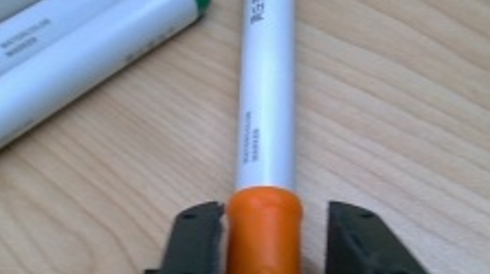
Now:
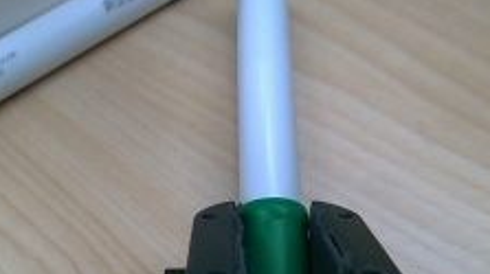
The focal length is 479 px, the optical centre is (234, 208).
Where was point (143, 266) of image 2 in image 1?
hidden
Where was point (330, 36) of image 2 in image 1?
[372, 4]
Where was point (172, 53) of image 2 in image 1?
[208, 24]
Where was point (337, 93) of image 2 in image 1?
[383, 61]
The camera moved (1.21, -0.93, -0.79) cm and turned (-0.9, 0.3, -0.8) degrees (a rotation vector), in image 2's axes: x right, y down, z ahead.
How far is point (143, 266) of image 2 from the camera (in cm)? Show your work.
In image 1: hidden, so can't triangulate
Estimated depth ≈ 12.4 cm
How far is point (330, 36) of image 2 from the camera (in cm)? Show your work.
In image 1: (372, 4)
Lens distortion: small
Without the rotation = (372, 4) rotated by (0.9, -0.3, 0.8) degrees = (373, -3)
Shift in x = 373 - 330 = 43 px
Pixels from centre = 373 - 234 = 139 px
Depth = (focal length * move right - pixels from centre * move ahead) / shift = (479 * 1.21 - 139 * (-0.79)) / 43 = (579.59 - (-109.81)) / 43 = 689.4 / 43 = 16.0 cm
